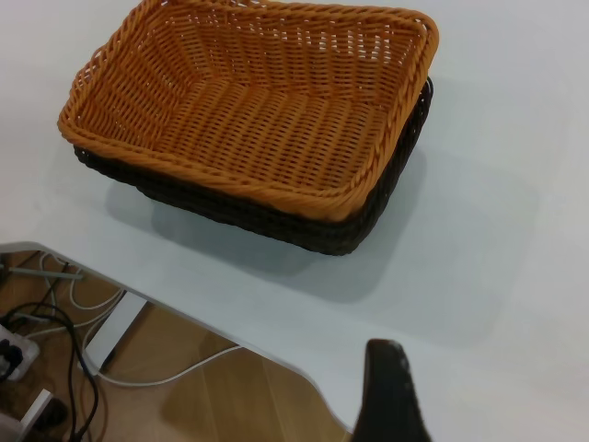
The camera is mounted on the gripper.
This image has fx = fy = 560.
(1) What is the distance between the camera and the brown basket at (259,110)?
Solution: 0.566 m
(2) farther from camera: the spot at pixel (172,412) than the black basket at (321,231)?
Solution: Yes
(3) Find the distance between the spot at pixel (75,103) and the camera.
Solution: 0.504 m
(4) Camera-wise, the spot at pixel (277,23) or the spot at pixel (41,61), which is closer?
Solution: The spot at pixel (277,23)
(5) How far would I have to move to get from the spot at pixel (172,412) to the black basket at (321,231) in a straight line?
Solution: 1.001 m
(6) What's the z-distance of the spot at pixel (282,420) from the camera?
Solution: 1.247 m
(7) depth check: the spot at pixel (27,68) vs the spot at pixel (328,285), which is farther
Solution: The spot at pixel (27,68)
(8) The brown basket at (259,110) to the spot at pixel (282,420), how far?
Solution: 0.874 m
